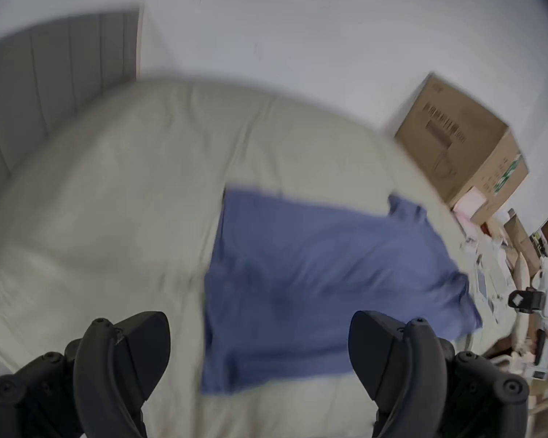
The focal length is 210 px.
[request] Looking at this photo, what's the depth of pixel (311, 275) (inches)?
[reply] 12.1 in
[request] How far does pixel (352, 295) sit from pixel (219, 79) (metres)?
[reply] 0.936 m
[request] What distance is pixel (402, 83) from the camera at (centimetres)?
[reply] 85.5 cm
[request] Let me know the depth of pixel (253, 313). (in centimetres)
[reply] 24.6 cm
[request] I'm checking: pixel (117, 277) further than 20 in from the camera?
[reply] no
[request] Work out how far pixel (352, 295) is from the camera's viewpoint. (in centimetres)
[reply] 30.8 cm
